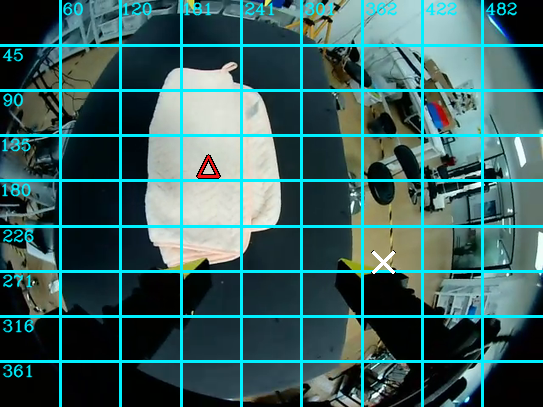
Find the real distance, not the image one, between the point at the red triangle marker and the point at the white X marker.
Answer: 173.0cm
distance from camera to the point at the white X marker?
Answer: 140.9cm
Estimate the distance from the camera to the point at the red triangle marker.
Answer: 27.7cm
